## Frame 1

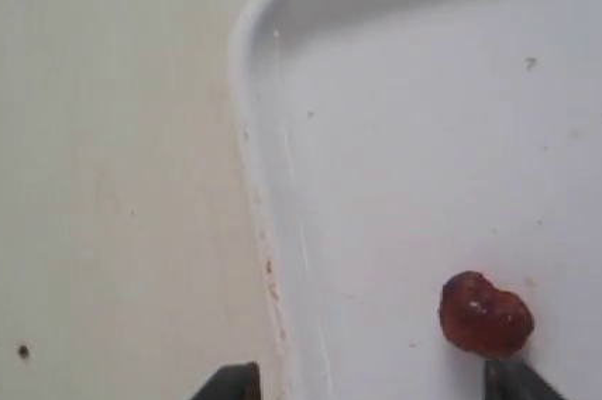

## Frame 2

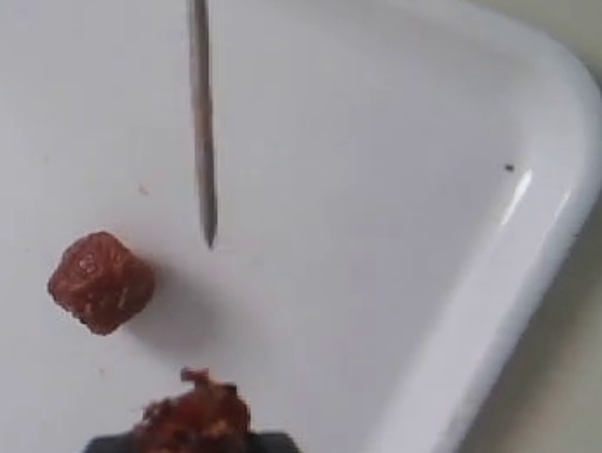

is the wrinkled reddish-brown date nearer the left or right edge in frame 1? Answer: right
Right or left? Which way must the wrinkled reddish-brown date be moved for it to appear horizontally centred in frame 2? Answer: right
